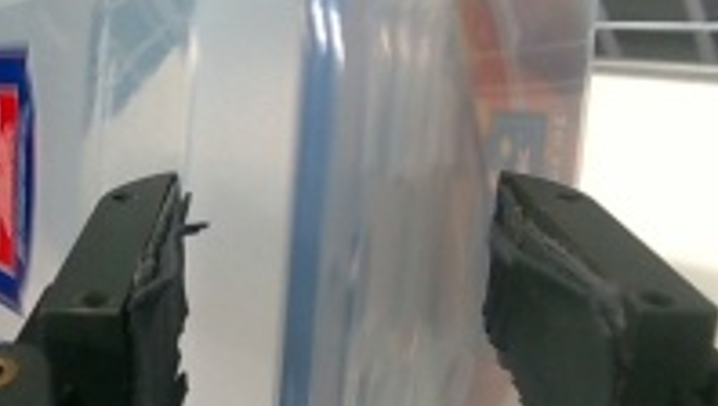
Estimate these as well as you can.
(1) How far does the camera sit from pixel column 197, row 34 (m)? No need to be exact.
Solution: 0.11 m.
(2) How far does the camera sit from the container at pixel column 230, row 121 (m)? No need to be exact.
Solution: 0.10 m.
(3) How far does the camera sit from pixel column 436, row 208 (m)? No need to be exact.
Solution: 0.10 m.
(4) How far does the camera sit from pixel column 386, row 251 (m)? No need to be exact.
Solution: 0.10 m.
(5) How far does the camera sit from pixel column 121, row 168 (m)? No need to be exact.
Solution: 0.14 m.
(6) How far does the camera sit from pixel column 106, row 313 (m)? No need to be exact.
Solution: 0.07 m.
